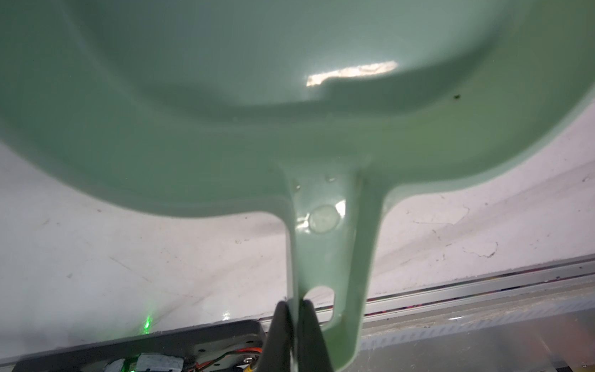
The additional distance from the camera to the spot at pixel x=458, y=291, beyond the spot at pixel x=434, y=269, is 0.042 m.
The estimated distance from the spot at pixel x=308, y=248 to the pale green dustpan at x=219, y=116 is 0.052 m.
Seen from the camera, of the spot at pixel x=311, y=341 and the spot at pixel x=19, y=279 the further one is the spot at pixel x=19, y=279.
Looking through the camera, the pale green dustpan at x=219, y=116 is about 0.081 m away.
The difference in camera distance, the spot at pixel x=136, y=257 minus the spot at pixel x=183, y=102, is 0.049 m.
